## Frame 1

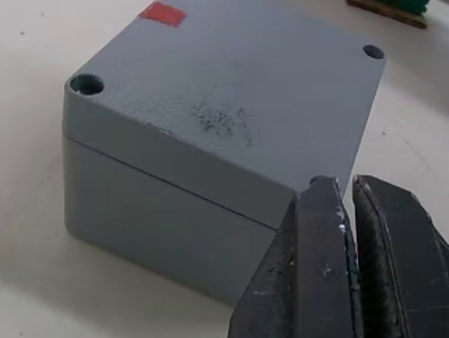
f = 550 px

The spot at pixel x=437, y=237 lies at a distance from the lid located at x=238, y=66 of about 9.4 centimeters.
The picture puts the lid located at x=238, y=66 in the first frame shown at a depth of 15.5 centimeters.
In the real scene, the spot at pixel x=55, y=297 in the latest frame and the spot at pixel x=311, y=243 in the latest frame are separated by 10.3 centimeters, point to point.
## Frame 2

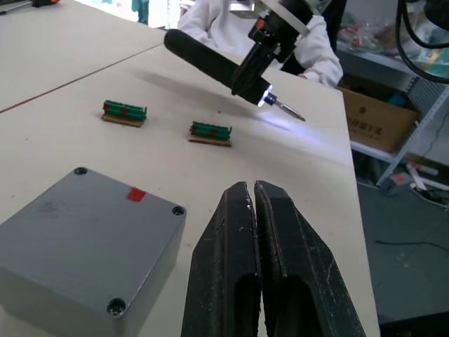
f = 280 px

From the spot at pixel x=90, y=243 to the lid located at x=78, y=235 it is 0.8 centimeters.
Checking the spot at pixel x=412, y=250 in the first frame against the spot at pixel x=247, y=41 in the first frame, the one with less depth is the spot at pixel x=412, y=250 in the first frame.
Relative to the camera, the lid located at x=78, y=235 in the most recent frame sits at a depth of 13.8 centimeters.
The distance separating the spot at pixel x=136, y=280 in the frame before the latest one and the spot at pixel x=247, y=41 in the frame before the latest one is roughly 7.8 centimeters.
